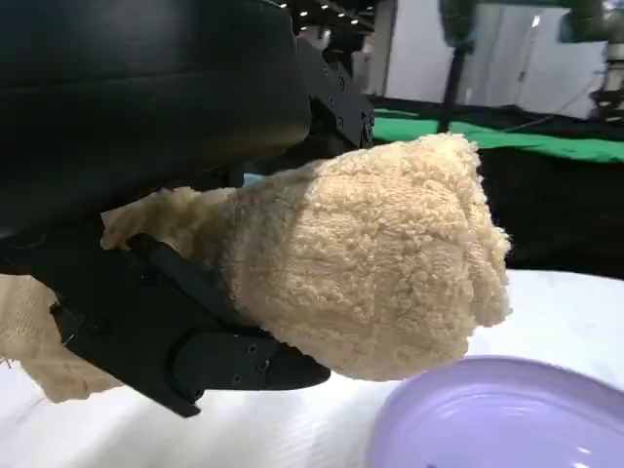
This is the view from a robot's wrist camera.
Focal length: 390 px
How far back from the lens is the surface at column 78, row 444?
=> 208 mm
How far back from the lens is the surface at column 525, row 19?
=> 1486 mm
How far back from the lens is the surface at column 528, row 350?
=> 305 mm
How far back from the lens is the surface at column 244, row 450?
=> 209 mm
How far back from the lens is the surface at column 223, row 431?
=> 220 mm
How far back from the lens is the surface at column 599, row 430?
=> 227 mm
